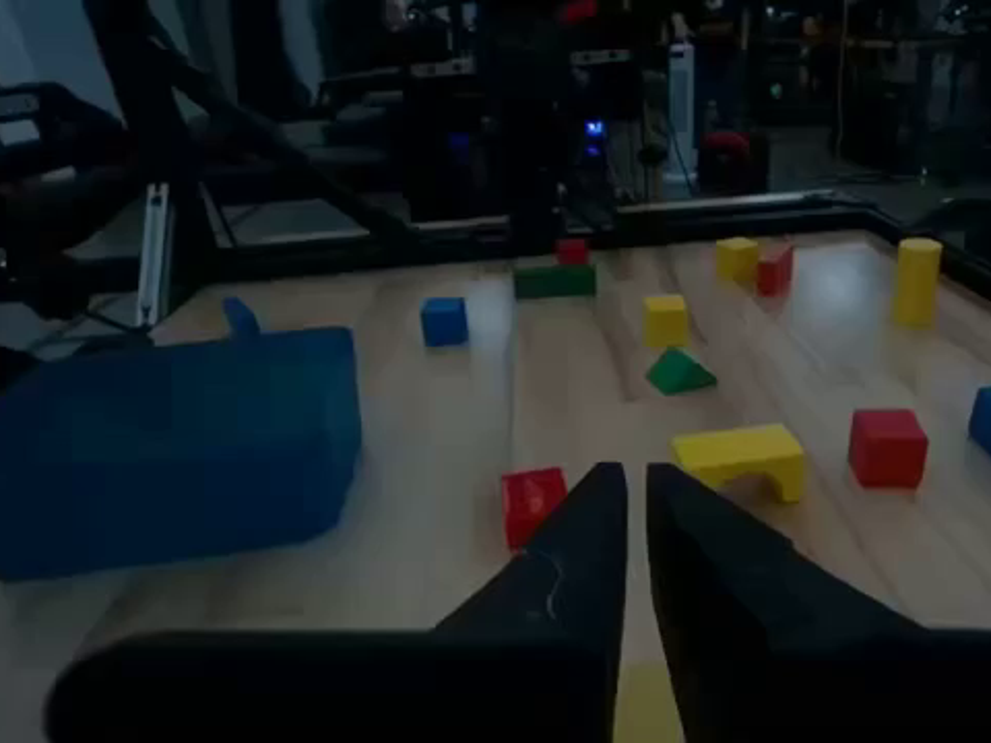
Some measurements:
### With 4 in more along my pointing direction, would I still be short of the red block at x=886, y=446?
yes

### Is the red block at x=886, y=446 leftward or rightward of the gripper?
Looks like right.

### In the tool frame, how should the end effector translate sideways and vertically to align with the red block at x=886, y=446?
Move the gripper 5.7 in to the right and 3.8 in down.

